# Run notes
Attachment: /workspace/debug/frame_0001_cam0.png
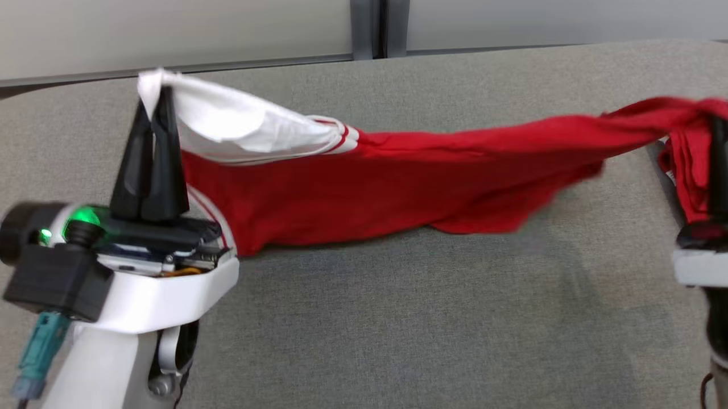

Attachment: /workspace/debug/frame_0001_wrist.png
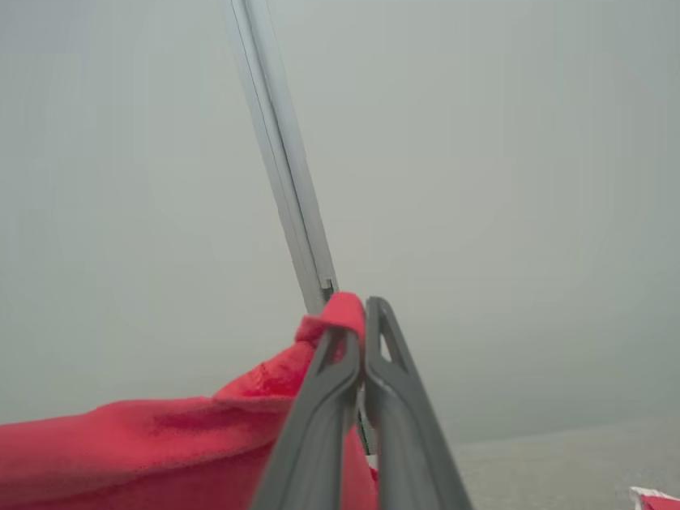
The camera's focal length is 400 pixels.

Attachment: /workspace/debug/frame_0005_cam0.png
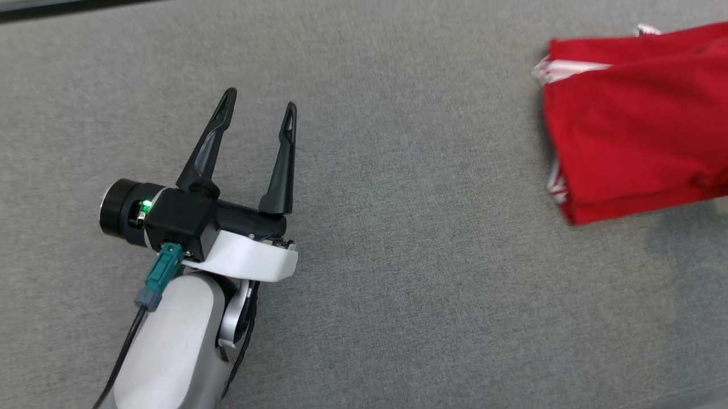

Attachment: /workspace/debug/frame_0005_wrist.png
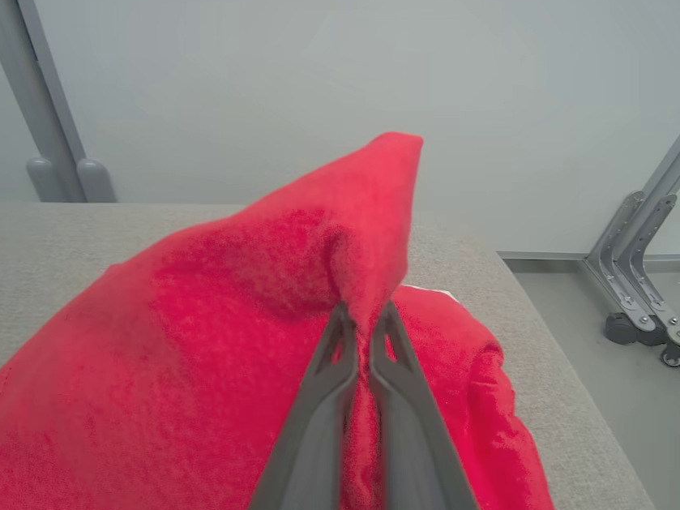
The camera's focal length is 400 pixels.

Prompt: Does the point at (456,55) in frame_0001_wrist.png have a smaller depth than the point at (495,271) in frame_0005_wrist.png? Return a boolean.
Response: False

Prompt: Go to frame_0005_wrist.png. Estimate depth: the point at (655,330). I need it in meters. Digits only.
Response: 0.668

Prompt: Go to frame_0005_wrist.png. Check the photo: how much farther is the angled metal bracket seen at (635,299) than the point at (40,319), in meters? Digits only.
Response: 0.464

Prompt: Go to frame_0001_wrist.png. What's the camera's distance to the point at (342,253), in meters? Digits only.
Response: 0.685

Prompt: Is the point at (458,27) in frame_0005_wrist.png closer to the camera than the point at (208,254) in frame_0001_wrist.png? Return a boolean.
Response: True

